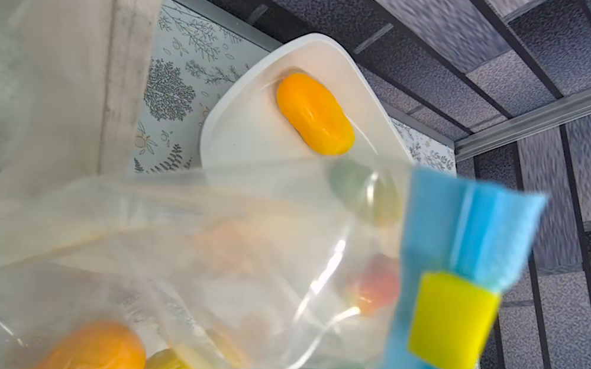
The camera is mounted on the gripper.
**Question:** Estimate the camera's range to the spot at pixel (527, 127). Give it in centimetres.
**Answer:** 77 cm

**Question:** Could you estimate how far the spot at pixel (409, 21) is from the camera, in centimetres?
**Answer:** 54 cm

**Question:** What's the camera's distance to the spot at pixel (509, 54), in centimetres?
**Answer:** 60 cm

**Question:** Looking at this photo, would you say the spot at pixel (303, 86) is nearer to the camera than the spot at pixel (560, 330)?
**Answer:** yes

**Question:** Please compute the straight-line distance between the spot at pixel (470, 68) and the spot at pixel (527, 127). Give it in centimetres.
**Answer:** 24 cm

